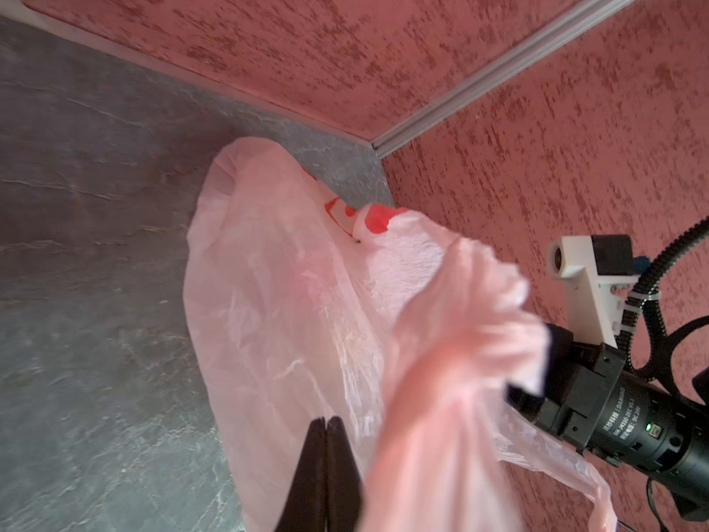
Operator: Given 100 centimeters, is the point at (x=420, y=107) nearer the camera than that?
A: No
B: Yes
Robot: B: Yes
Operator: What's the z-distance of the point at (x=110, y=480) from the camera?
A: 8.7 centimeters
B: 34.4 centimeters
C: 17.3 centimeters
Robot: C: 17.3 centimeters
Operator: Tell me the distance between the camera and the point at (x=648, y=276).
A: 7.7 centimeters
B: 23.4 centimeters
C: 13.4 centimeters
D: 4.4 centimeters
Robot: B: 23.4 centimeters
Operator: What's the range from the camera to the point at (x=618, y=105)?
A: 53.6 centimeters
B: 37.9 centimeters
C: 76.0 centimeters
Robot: A: 53.6 centimeters
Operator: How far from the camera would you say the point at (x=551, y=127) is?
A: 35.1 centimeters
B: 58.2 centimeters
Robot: B: 58.2 centimeters
